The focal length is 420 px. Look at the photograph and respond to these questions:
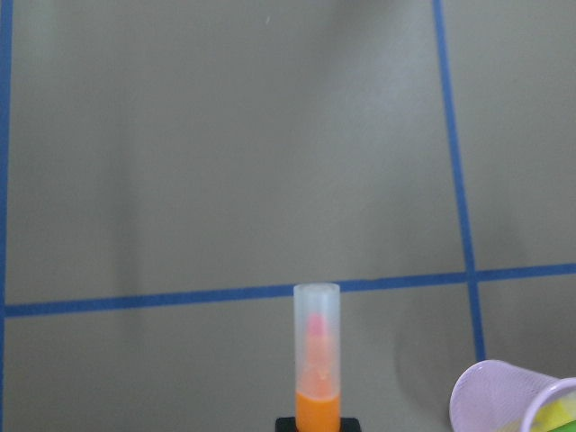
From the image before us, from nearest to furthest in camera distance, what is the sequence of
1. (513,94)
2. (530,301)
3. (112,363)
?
(112,363) → (530,301) → (513,94)

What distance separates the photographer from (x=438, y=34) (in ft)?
1.361

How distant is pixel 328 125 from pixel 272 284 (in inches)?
6.10

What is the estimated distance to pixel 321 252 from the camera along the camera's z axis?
0.371m

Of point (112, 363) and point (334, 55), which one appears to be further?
point (334, 55)

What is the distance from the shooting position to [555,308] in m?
0.392

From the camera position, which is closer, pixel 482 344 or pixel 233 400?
pixel 233 400

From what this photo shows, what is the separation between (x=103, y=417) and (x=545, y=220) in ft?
1.413

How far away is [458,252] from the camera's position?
0.387 m

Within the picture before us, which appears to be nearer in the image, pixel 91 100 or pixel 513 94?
pixel 91 100

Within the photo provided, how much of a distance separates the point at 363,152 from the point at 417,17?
15.2 cm

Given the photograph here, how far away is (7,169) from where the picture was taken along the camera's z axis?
1.139 feet

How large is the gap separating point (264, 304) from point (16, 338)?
19.8 cm

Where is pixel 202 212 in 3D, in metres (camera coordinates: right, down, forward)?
(-0.075, -0.004, 0.363)

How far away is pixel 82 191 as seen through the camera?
0.353 meters

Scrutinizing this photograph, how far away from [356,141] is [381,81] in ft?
0.216

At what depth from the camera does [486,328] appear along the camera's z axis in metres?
0.380

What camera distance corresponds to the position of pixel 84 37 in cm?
37.1

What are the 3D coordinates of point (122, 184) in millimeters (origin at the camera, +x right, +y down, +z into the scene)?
(-141, -29, 358)

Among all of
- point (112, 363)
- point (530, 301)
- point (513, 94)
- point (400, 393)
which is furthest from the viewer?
point (513, 94)

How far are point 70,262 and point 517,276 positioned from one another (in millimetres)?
397

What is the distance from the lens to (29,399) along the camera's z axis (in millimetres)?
325

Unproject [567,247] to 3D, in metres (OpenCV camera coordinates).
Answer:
(0.270, 0.028, 0.402)
